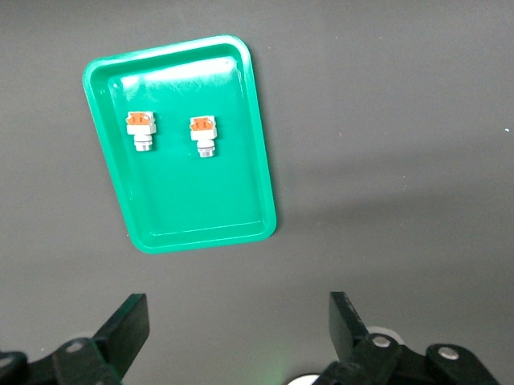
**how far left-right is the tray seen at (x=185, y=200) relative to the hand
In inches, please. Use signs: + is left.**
4.9

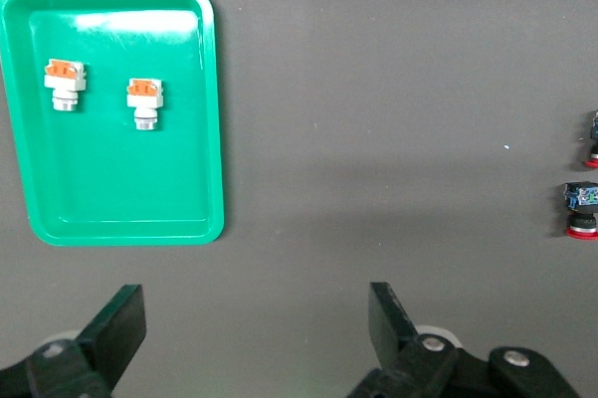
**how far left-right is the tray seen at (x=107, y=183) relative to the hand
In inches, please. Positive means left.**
9.2

